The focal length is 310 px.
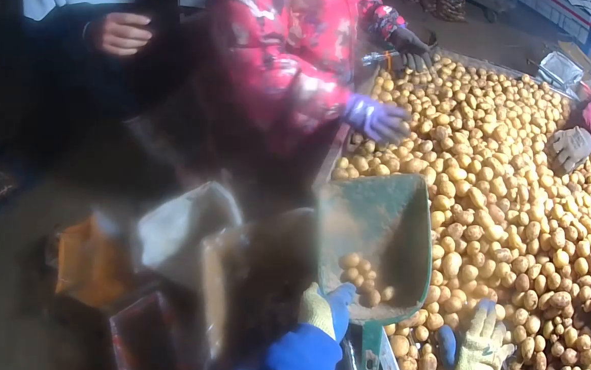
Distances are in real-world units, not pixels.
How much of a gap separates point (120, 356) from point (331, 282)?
0.60 metres

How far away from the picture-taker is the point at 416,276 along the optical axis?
446mm

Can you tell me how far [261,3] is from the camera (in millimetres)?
539

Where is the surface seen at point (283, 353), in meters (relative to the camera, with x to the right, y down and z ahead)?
(-0.012, 0.218, 0.365)

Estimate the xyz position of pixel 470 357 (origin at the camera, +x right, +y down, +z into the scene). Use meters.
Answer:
(0.284, 0.257, 0.376)

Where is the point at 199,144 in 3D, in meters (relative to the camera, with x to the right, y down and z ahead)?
(-0.387, -0.168, 1.231)

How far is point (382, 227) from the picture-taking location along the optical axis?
515mm

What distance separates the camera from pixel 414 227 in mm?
478

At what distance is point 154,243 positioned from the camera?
0.80m

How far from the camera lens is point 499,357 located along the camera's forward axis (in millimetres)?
376

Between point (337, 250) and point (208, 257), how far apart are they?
0.27 meters

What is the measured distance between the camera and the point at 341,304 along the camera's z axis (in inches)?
16.83

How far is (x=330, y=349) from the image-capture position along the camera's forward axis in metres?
0.39

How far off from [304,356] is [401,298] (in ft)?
0.60

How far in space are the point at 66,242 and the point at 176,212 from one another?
1.713ft

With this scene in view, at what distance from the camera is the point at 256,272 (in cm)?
68.6

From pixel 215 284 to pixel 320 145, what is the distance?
563 millimetres
